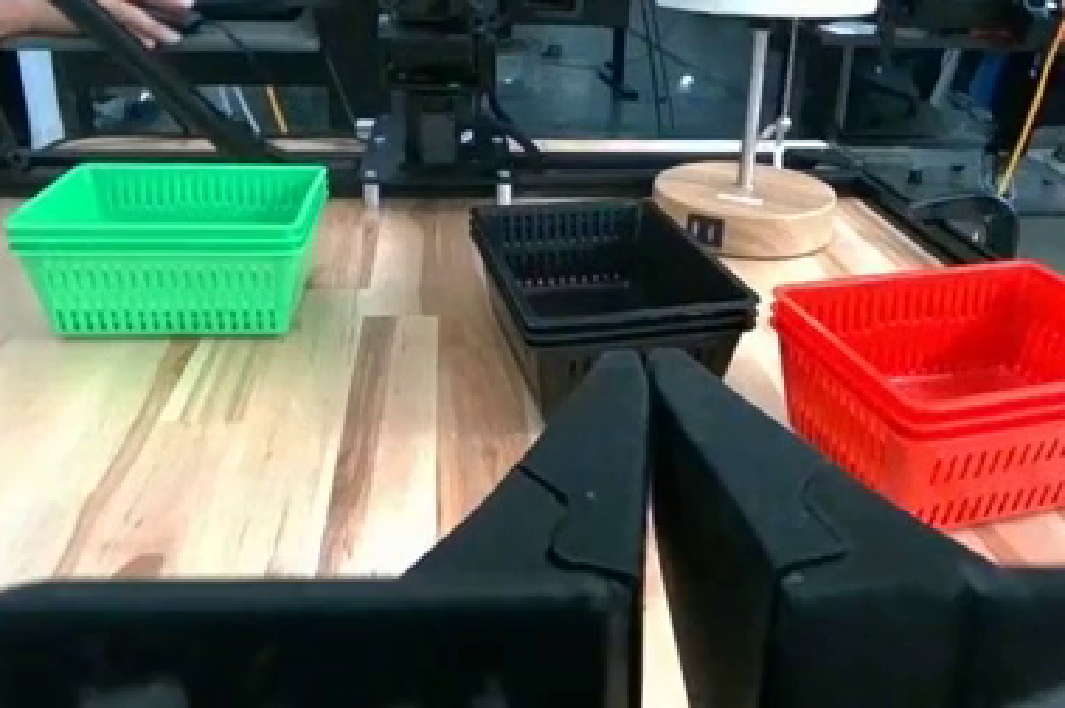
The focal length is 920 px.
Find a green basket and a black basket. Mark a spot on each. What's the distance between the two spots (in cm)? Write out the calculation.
Green basket: pixel (164, 245), depth: about 47.2 cm
Black basket: pixel (594, 262), depth: about 55.5 cm
Gap across the image: about 22.6 cm
Depth gap = 55.5 - 47.2 = 8.3 cm
Straight-line distance = sqrt(gap across the image^2 + depth gap^2) = sqrt(22.6^2 + 8.3^2) = 24.1 cm
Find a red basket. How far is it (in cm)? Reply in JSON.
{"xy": [993, 369], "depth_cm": 48.1}
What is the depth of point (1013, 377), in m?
0.475
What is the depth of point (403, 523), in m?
0.368
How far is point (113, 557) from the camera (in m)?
0.342
